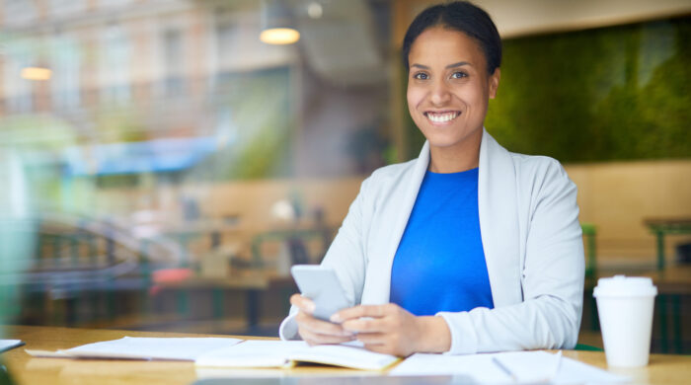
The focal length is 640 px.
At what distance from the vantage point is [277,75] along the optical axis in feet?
27.7

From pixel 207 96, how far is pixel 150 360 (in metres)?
8.02

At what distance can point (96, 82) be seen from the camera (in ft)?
29.3

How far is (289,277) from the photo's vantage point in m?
3.34

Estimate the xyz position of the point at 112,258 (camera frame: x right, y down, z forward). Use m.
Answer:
(-2.39, 0.67, 6.52)

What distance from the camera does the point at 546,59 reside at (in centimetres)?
714

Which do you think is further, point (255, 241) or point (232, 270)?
point (255, 241)

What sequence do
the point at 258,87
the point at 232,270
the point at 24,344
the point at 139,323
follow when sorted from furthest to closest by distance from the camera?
the point at 258,87, the point at 139,323, the point at 232,270, the point at 24,344

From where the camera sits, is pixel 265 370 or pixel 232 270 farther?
pixel 232 270

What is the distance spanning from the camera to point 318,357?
901 millimetres

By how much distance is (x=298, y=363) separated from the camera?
3.05 ft

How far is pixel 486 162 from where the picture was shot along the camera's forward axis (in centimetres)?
131

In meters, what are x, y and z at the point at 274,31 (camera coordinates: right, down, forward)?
(-0.76, -1.74, 6.85)

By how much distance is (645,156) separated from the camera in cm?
681

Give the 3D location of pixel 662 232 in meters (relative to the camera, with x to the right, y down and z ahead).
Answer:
(2.37, 0.30, 4.75)

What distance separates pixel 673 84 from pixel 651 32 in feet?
2.01

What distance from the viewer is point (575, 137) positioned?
6.99 meters

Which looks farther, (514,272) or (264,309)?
(264,309)

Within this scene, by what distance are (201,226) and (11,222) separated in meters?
2.19

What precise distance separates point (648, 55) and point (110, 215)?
679 centimetres

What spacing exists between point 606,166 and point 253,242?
13.4ft

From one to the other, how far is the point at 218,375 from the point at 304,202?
23.9ft

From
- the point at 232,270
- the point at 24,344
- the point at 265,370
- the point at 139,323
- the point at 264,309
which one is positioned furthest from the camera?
the point at 264,309
